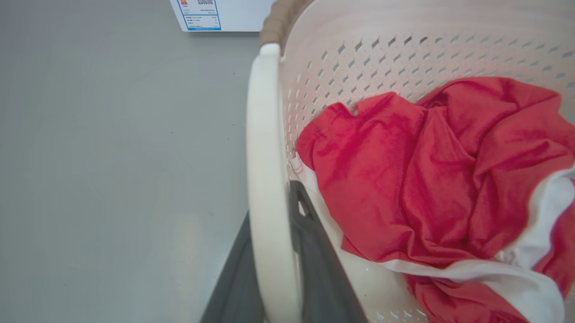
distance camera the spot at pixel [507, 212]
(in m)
Close to 0.165 m.
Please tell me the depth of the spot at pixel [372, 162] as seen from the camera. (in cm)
Maybe 20.6 cm.
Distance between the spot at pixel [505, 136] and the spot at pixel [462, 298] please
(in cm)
13.8 cm or so.
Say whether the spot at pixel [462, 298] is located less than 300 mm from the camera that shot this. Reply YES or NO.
YES.
